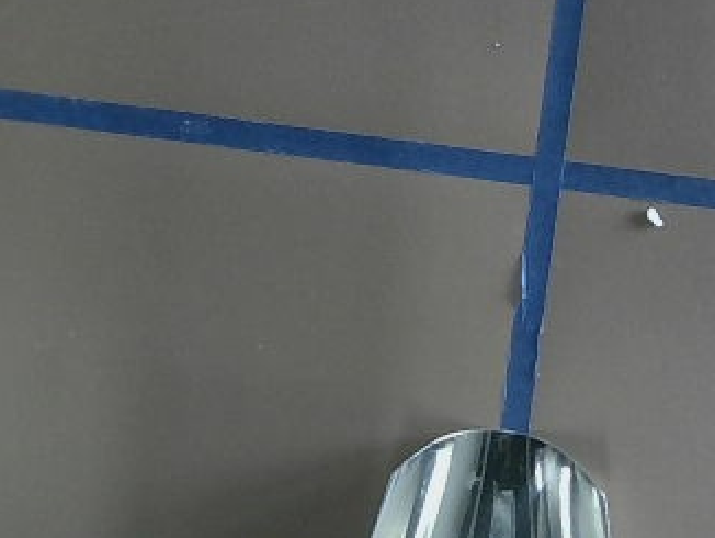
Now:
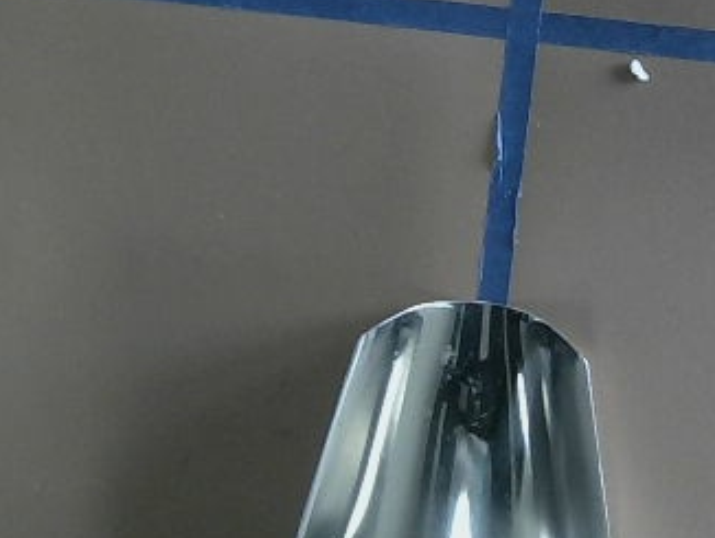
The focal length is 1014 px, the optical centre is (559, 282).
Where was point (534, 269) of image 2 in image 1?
[554, 400]
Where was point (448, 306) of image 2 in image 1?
[475, 435]
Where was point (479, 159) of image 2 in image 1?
[504, 296]
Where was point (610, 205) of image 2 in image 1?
[626, 341]
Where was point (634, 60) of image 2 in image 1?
[651, 207]
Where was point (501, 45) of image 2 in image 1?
[526, 190]
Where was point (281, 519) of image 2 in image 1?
out of view
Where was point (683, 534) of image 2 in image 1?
out of view
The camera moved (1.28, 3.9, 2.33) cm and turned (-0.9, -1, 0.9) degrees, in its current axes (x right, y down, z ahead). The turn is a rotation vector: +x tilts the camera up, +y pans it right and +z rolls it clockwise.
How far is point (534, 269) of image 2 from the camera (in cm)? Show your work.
Same point in image 1: (554, 400)
Lens distortion: small
Corrected for the turn = (554, 400) rotated by (0.9, 1, -0.9) degrees = (573, 384)
Parallax in y = 384 - 269 = 115 px
Pixels from centre = 384 - 282 = 102 px
Depth = (focal length × move down - pixels from centre × move ahead) / parallax = (1014 × 3.9 - 102 × 2.33) / 115 = (3954.6 - 237.66) / 115 = 3716.94 / 115 = 32.3 cm
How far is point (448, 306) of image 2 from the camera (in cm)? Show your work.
Same point in image 1: (475, 435)
Lens distortion: small
Corrected for the turn = (475, 435) rotated by (0.9, 1, -0.9) degrees = (495, 420)
Parallax in y = 420 - 306 = 114 px
Pixels from centre = 420 - 282 = 138 px
Depth = (focal length × move down - pixels from centre × move ahead) / parallax = (1014 × 3.9 - 138 × 2.33) / 114 = (3954.6 - 321.54) / 114 = 3633.06 / 114 = 31.9 cm
